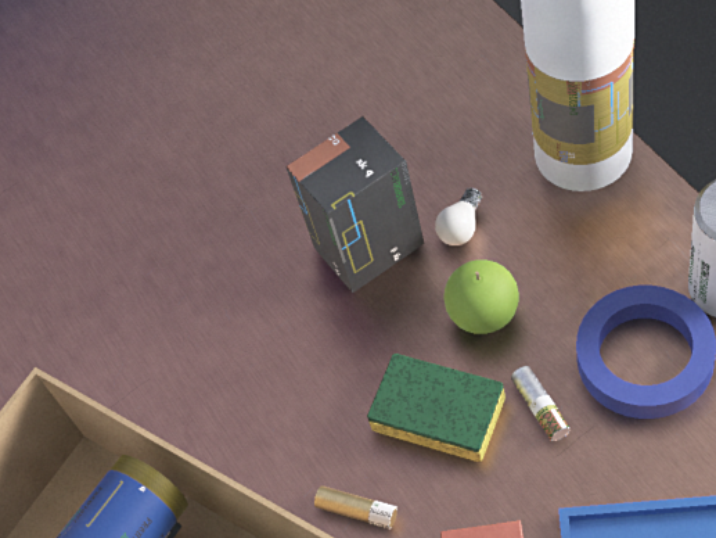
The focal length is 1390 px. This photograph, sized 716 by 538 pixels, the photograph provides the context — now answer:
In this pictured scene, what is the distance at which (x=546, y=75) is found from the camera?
113.0cm

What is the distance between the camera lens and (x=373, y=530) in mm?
1111

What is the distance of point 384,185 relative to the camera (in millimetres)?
1146

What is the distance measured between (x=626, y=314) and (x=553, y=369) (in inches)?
3.04

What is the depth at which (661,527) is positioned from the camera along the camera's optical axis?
42.17 inches

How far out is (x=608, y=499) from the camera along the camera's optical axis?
1.09m

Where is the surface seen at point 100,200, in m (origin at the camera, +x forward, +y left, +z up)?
(1.333, 0.247, 0.066)

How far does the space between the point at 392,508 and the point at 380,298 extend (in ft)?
0.67

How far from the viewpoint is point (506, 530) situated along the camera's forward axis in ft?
3.38

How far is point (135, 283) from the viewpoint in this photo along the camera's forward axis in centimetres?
127.5

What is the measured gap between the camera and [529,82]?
46.17 inches

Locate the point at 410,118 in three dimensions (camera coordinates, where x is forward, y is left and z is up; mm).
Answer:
(1324, -50, 143)

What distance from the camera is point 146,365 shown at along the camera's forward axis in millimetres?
1227

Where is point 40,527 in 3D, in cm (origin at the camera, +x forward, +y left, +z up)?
(115.7, 26.5, -21.6)
